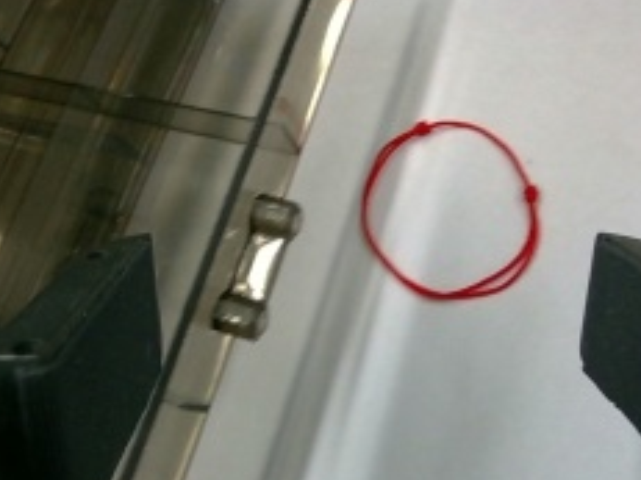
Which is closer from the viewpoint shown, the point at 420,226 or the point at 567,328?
the point at 567,328

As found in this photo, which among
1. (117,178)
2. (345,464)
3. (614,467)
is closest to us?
(614,467)

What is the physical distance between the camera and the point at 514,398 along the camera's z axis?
0.522 feet

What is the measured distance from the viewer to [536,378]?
15.9 cm

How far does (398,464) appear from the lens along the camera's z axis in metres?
0.163

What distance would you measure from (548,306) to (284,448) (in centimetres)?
8.4

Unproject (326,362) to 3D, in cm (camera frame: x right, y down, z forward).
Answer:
(0.2, 3.6, 17.8)

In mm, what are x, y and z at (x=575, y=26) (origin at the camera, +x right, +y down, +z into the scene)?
(81, -68, 189)

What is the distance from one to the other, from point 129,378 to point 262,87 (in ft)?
0.518

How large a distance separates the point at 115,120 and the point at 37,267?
5.4 centimetres

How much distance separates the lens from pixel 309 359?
0.180 meters

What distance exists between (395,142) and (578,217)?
0.195 feet

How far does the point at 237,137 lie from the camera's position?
0.707ft

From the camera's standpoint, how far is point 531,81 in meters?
0.187

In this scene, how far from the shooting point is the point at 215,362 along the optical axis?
0.151 metres

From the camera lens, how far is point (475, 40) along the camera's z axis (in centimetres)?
19.8

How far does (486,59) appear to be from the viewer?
0.194 meters

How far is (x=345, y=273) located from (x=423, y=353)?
3.4cm

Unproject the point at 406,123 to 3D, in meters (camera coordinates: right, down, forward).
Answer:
(0.028, -0.038, 0.196)

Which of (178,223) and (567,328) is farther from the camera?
(178,223)

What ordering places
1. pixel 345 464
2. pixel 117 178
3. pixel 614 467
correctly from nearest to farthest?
pixel 614 467
pixel 345 464
pixel 117 178

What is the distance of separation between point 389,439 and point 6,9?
15.3cm

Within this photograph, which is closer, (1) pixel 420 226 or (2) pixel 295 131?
(2) pixel 295 131
